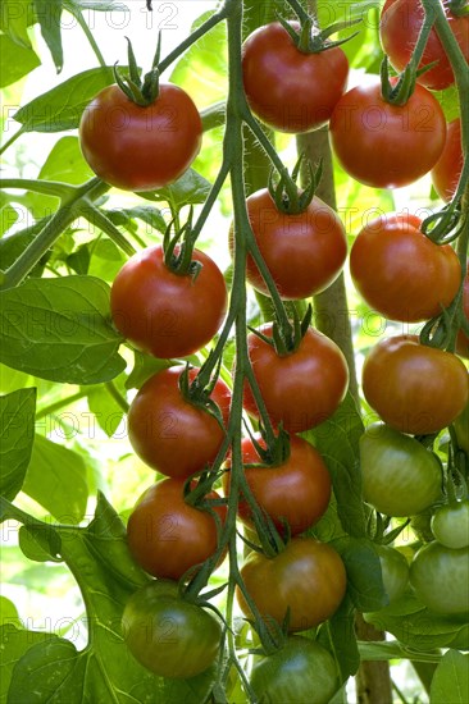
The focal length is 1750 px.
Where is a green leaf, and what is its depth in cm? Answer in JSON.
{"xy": [64, 103], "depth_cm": 53.4}
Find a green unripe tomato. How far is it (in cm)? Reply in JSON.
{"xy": [169, 631], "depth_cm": 45.2}
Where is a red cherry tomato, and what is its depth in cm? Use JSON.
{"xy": [140, 137], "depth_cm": 46.2}
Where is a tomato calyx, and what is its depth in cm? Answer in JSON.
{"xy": [135, 80], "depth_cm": 45.6}
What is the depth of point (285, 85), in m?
0.47
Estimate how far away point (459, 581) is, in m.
0.48
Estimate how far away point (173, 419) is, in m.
0.47
